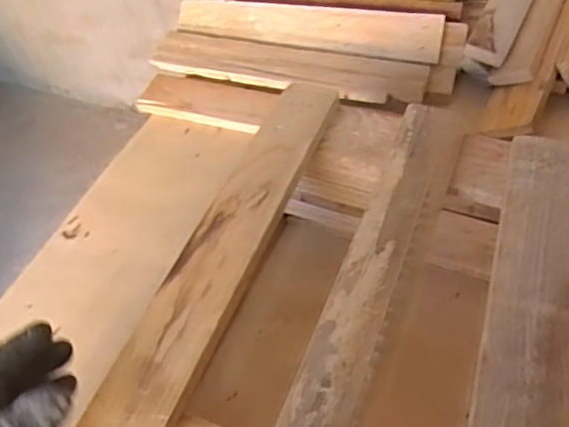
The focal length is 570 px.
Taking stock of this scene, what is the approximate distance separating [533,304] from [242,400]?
0.244 meters

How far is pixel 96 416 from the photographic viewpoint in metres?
0.328

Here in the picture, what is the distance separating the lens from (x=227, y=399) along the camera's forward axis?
46.5 centimetres

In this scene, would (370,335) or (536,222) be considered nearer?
(370,335)

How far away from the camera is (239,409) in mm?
464

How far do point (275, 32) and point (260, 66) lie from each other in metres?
0.056

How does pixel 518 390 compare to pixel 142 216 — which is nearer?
pixel 518 390

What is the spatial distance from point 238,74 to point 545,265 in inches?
18.13

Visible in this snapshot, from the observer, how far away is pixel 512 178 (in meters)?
0.414

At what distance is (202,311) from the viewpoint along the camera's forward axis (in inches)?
14.35

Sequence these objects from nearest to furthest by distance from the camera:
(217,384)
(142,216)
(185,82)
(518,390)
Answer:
(518,390) → (217,384) → (142,216) → (185,82)

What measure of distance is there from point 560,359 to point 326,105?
10.48 inches

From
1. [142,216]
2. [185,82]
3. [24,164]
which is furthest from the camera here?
[24,164]

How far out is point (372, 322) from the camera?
351mm

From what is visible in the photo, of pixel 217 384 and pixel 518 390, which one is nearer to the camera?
pixel 518 390

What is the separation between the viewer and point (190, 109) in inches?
27.03

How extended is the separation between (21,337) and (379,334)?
0.730 feet

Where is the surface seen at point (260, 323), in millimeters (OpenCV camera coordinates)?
(-21, 98, 507)

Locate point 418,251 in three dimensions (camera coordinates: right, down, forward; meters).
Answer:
(0.092, 0.026, 0.389)

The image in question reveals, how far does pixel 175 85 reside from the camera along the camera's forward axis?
71.0 cm

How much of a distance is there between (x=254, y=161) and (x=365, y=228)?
0.108 metres

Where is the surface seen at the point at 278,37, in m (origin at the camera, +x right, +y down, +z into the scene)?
(-0.007, -0.225, 0.725)

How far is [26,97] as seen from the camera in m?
1.723
